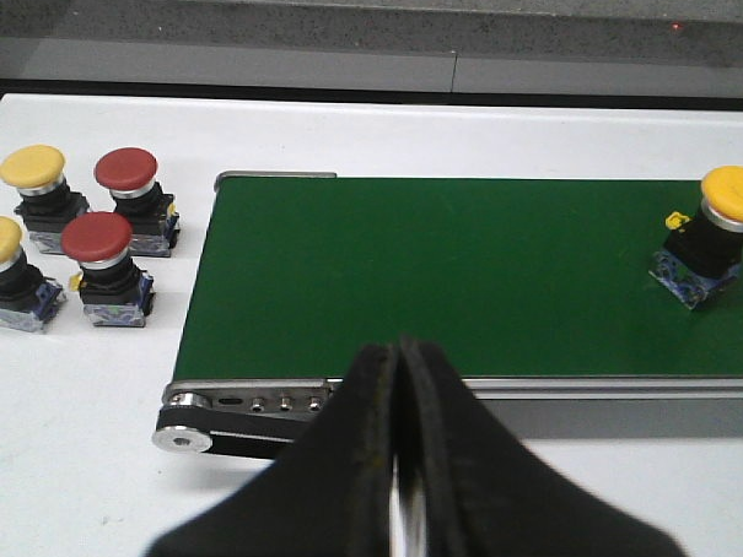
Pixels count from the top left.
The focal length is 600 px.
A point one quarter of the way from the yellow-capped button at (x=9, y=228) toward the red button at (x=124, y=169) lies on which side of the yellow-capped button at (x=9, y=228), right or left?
right
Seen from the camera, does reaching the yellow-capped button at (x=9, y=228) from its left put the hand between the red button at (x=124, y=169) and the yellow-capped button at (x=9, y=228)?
no
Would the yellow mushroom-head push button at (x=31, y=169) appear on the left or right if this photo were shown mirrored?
right
